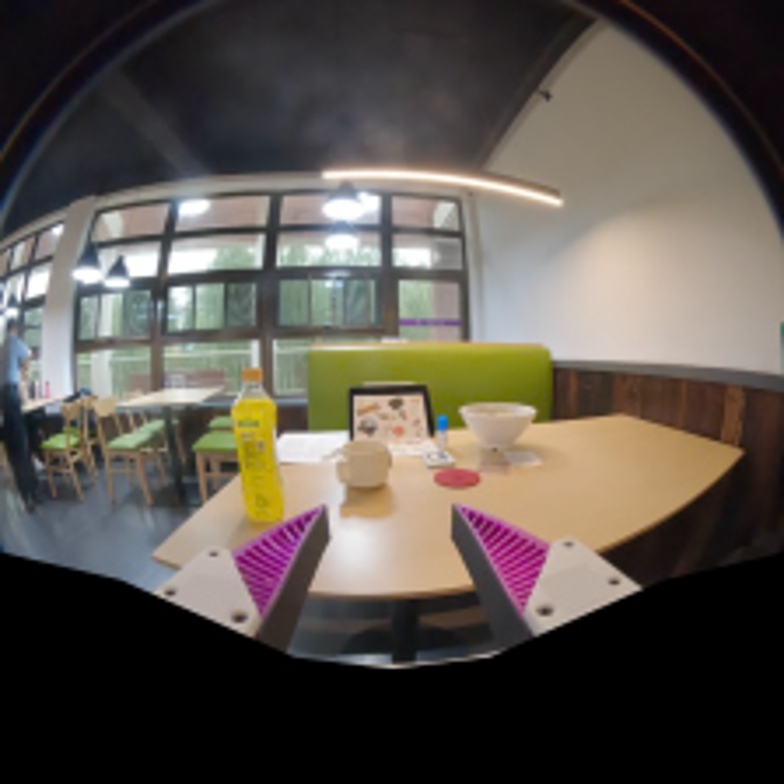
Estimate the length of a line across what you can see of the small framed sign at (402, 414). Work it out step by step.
True size ≈ 24.4 cm
Opposite edges: (351, 414), (432, 414)
Size in the image = 432 - 351 = 81 px
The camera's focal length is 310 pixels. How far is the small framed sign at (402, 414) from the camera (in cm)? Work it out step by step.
Depth = focal length * true size / size in the image = 310 * 24.4 / 81 = 93.4 cm
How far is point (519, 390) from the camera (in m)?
1.569
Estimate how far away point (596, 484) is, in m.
0.460
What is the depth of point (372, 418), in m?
0.910
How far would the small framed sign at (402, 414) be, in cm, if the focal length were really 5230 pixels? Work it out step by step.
Depth = focal length * true size / size in the image = 5230 * 24.4 / 81 = 1575.5 cm
